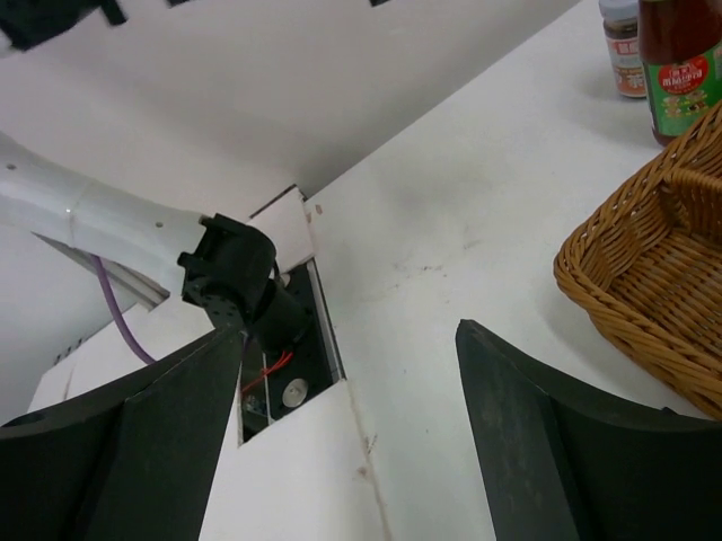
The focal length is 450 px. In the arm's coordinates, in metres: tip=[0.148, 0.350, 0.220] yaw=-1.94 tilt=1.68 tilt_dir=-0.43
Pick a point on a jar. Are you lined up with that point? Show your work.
Jar: at (627, 67)
Spot straight below the gripper: (527, 512)
Error right in the image ≈ 0.202 m
Error up in the image ≈ 0.323 m
Image right, in the arm's axes = (cos(yaw), sin(yaw)) = (cos(-1.94), sin(-1.94)) = (-0.361, -0.933)
Image up, in the arm's axes = (-sin(yaw), cos(yaw)) = (0.933, -0.361)
Move = error right × image right + error up × image up = 0.202 × (-0.361, -0.933) + 0.323 × (0.933, -0.361) = (0.228, -0.305) m
New position = tip + move = (0.148, 0.350) + (0.228, -0.305) = (0.376, 0.045) m
Distance to move = √(0.228² + (-0.305)²) = 0.381 m
Lined up (within 0.02 m)? 0.381 ≥ 0.02, so no
